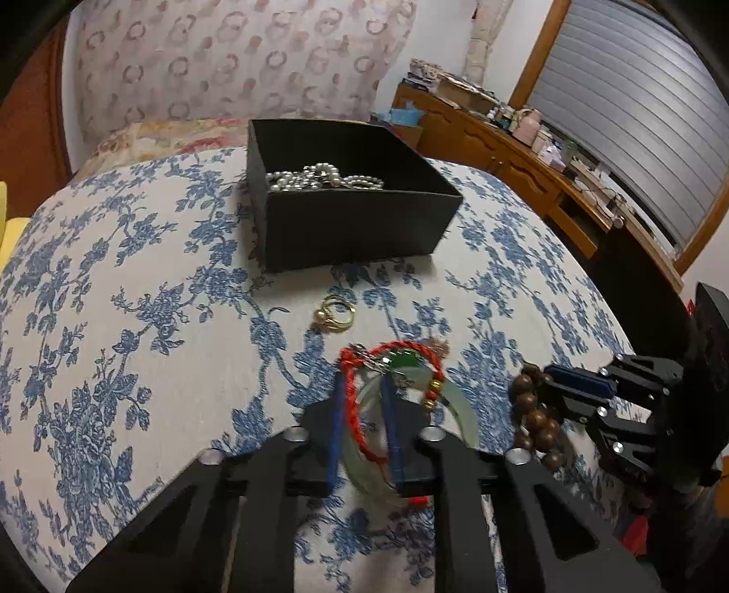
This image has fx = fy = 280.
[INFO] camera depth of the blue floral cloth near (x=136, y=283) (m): 0.130
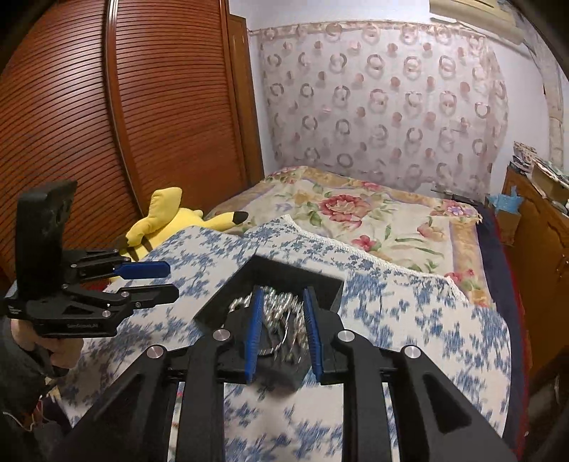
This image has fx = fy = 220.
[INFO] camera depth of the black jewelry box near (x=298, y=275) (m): 0.273
